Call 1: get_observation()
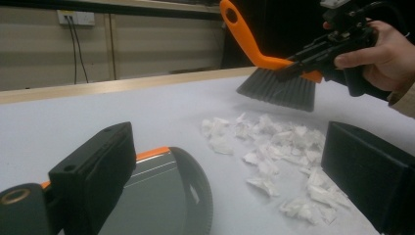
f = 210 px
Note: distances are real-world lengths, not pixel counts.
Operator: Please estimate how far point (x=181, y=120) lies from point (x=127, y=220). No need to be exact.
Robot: Approximately 17 centimeters.
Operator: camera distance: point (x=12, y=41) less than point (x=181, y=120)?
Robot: No.
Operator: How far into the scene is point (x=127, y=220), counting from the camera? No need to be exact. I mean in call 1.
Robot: Approximately 18 centimeters.
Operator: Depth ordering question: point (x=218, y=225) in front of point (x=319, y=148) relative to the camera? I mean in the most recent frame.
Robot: Yes.
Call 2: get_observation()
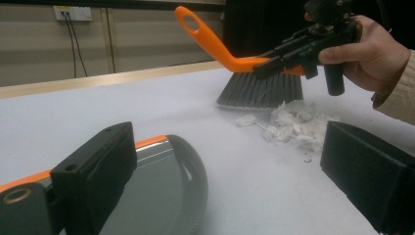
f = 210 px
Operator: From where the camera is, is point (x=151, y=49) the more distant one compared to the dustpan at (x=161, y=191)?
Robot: Yes.
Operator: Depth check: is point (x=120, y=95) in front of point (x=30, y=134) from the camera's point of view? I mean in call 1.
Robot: No.
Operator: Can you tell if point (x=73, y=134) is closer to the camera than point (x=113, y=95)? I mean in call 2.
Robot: Yes.
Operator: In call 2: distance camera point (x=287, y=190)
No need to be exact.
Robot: Approximately 22 centimeters.
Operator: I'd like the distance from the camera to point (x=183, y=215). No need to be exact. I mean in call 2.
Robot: Approximately 18 centimeters.
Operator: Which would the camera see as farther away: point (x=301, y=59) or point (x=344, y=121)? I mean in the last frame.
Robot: Point (x=344, y=121).
